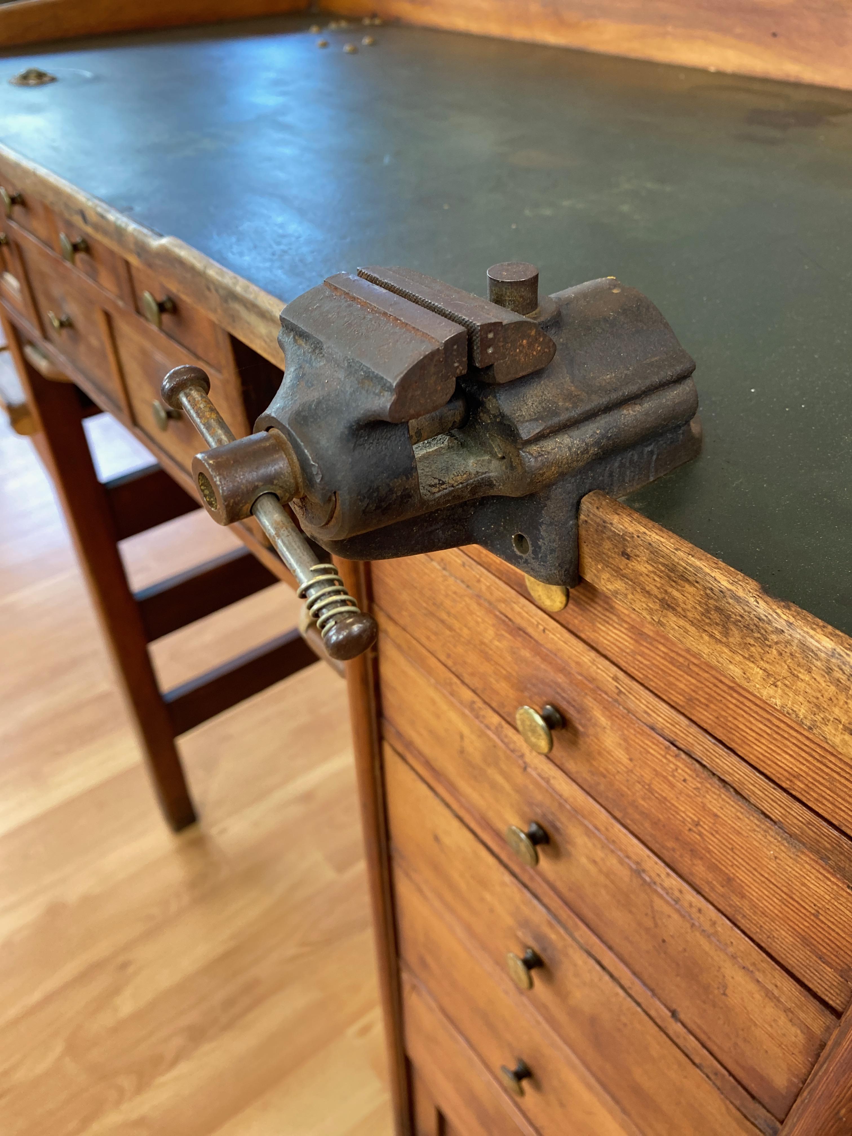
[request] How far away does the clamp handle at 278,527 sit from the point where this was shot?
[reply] 538 millimeters
